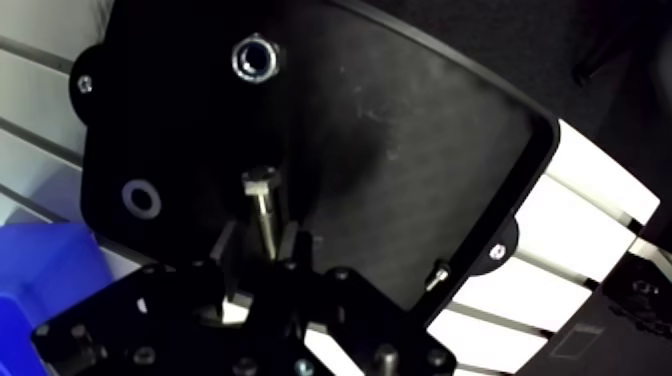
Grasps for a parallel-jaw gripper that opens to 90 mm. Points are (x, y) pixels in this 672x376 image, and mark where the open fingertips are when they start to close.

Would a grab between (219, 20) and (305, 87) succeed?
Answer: Yes

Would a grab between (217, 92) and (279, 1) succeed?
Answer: Yes

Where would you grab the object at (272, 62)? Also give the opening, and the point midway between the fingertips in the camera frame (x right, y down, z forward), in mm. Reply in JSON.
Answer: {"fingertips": [[230, 18], [289, 95]], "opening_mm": 41, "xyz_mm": [-29, -57, 146]}

